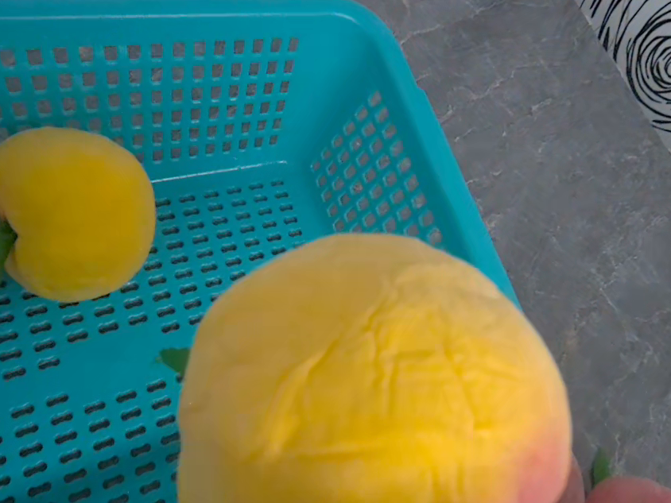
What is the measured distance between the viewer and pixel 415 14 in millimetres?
484

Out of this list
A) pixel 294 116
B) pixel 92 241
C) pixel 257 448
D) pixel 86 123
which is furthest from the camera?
pixel 294 116

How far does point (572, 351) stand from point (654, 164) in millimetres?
245

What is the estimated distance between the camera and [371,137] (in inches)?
12.38

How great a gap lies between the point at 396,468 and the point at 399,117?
24.8cm

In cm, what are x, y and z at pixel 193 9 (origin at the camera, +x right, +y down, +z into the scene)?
(-6.8, -10.9, 26.3)

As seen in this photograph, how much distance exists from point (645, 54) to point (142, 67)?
0.57m

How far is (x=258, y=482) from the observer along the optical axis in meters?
0.07

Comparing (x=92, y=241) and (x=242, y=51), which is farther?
(x=242, y=51)

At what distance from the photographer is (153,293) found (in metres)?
0.31

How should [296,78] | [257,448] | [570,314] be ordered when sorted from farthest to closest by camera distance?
[570,314]
[296,78]
[257,448]

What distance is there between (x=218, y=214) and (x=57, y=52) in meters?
0.12

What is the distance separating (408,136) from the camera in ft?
0.96

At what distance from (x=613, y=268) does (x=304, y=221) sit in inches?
11.09

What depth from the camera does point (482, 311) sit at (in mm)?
86

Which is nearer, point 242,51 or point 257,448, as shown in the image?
point 257,448

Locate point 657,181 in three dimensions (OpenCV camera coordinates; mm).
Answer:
(325, -66, 522)

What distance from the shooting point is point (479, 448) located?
73mm

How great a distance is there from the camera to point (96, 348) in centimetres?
28.9

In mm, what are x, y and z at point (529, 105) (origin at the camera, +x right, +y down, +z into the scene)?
(182, -128, 493)

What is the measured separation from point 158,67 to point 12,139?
0.245ft

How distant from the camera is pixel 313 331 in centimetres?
7.9
